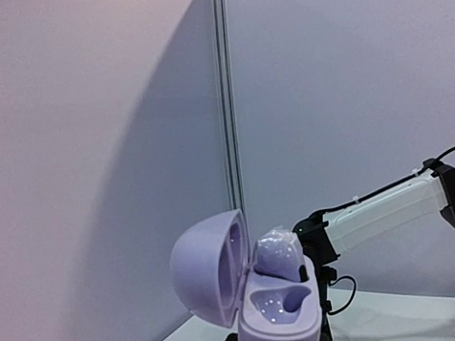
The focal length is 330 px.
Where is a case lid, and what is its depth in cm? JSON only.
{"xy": [208, 261], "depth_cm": 7.8}
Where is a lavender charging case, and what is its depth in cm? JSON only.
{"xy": [276, 309], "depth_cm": 7.6}
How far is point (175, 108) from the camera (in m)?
0.713
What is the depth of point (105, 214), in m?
0.540
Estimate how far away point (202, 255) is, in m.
0.080
